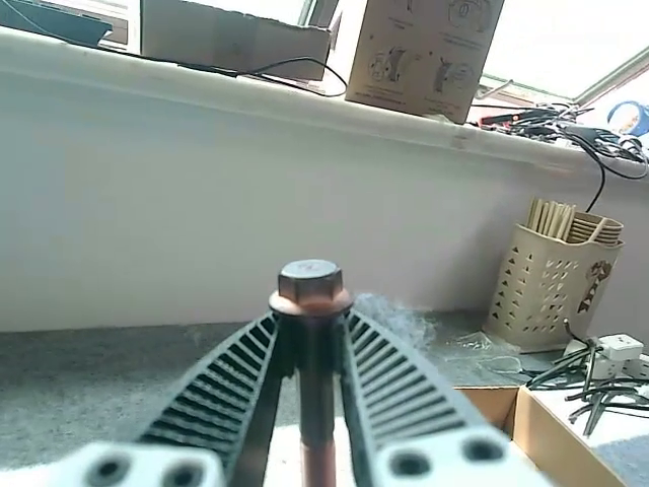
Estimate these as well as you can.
**Determine whether the perforated beige basket is narrower than 20cm.**
Yep

**Distance between the perforated beige basket at x=553, y=279 and the box at x=422, y=50 please**
They're about 33.3cm apart.

**Quick one: the box at x=422, y=50 or the copper flanged bolt, which is farther out from the camera?**
The box is the farther one.

**How far back from the lens is the perforated beige basket?**
Estimated at 59.1cm.

